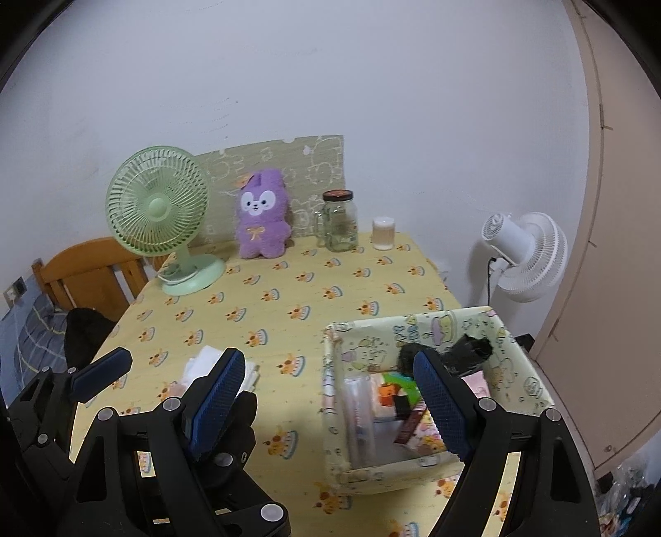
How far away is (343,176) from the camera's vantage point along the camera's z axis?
631mm

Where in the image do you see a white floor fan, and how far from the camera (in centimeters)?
(525, 252), 55.7 centimeters

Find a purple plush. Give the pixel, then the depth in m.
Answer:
(261, 219), 0.572 m

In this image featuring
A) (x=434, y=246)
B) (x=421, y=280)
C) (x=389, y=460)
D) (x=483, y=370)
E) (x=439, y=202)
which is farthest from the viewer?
(x=434, y=246)

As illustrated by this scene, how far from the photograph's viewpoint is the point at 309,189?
646mm

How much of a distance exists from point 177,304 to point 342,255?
0.39 m

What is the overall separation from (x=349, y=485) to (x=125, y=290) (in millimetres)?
996

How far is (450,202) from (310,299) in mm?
533

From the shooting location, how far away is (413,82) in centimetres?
48.7

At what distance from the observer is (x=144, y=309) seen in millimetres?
459

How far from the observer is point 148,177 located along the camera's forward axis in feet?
1.11

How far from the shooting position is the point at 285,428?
0.829 feet

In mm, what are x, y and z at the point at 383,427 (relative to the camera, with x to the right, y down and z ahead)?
(54, 139, 216)

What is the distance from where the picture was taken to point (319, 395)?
11.49 inches

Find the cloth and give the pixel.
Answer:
[207, 364]

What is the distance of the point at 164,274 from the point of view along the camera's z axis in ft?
1.75

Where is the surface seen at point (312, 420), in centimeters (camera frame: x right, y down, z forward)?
(-1.8, 15.5, 26.1)

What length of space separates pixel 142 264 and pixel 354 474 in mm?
887

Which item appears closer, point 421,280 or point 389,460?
point 389,460

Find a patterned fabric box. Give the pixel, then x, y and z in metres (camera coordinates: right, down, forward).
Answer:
[417,331], at (0.095, 0.050, 0.258)

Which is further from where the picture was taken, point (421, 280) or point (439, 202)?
point (439, 202)
